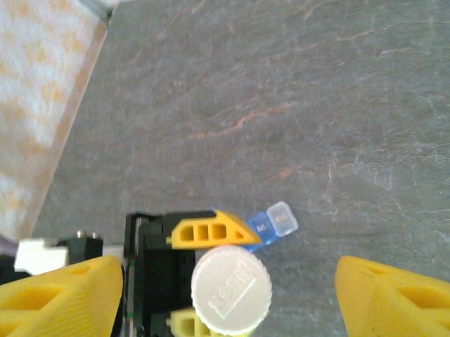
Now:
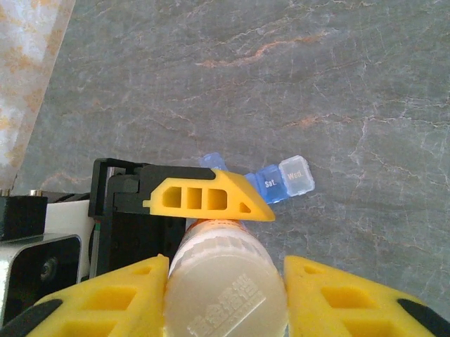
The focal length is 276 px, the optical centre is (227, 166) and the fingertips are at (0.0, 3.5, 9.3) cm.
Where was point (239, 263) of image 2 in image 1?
[236, 259]
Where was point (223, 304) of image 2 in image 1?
[229, 285]
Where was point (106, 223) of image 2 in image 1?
[139, 260]
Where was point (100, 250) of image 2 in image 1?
[135, 285]
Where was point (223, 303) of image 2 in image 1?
[229, 285]
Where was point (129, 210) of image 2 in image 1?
[157, 246]
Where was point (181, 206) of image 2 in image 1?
[194, 240]
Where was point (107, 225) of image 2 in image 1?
[140, 261]
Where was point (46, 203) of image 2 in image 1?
[102, 245]
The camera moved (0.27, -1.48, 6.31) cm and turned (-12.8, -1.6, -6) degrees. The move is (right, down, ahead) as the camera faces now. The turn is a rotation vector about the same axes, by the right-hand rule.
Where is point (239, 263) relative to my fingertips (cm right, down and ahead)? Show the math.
Same point in image 1: (236, 259)
Lens distortion: small
Without the rotation = (236, 259) rotated by (12.8, 1.6, 6) degrees = (237, 195)
Parallax in y = 195 - 263 = -68 px
Pixels from centre = 195 - 166 = 29 px
Depth = (focal length * move down - pixels from centre * move ahead) / parallax = (276 * (-1.48) - 29 * 6.31) / (-68) = (-408.48 - 182.99) / (-68) = -591.47 / (-68) = 8.7 cm
Right of the camera = (x - centre x) * depth / focal length = (239 - 227) * 8.7 / 276 = 0.4 cm
Down from the camera = (y - centre y) * depth / focal length = (263 - 166) * 8.7 / 276 = 3.1 cm
Offset = (right, down, depth) - fingertips = (0.4, 3.1, 8.7) - (0.0, 3.5, 9.3) = (0.4, -0.4, -0.6) cm
Would the fingertips close on that exact spot? yes
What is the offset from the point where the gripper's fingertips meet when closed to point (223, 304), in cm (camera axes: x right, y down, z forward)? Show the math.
Same point in image 1: (229, 285)
Lens distortion: small
Without the rotation = (229, 285) rotated by (12.8, 1.6, 6) degrees = (228, 217)
Parallax in y = 217 - 304 = -87 px
Pixels from centre = 217 - 166 = 51 px
Depth = (focal length * move down - pixels from centre * move ahead) / parallax = (276 * (-1.48) - 51 * 6.31) / (-87) = (-408.48 - 321.81) / (-87) = -730.29 / (-87) = 8.4 cm
Right of the camera = (x - centre x) * depth / focal length = (223 - 227) * 8.4 / 276 = -0.1 cm
Down from the camera = (y - centre y) * depth / focal length = (304 - 166) * 8.4 / 276 = 4.2 cm
Offset = (right, down, depth) - fingertips = (-0.1, 4.2, 8.4) - (0.0, 3.5, 9.3) = (-0.1, 0.7, -0.9) cm
Would the fingertips close on that exact spot? yes
